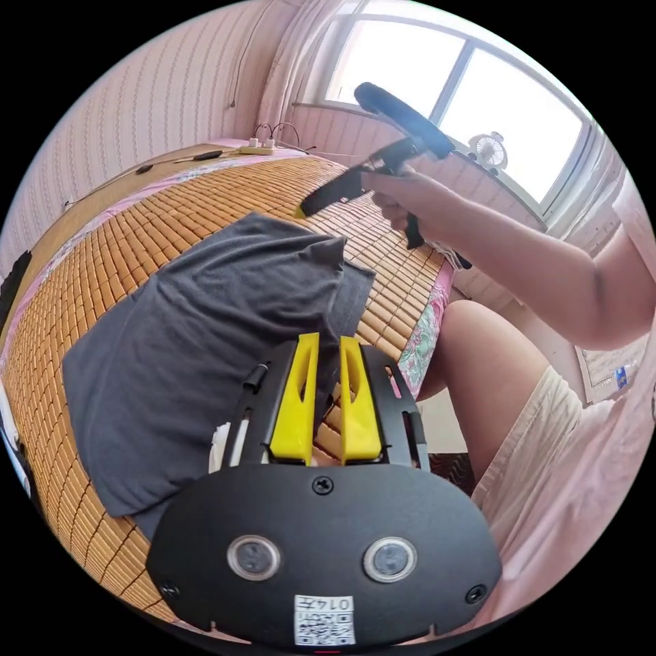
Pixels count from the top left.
- How far into the scene is the spot at pixel (x=335, y=275), counting from the camera? Reply in plain English.
- About 312 mm.
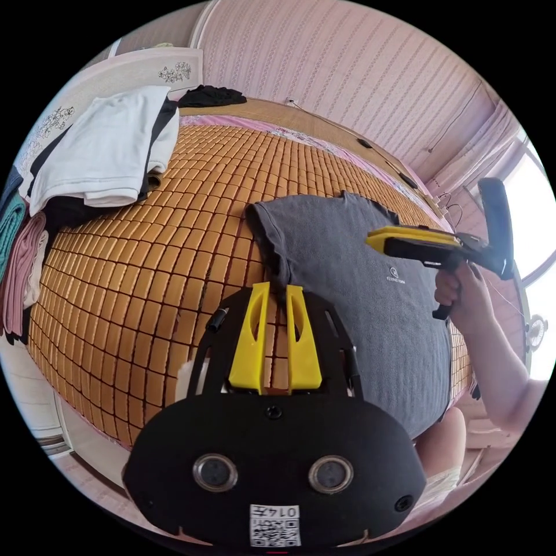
- How far into the scene is the spot at pixel (x=381, y=346), counting from the camera? Reply in plain English.
- About 219 mm.
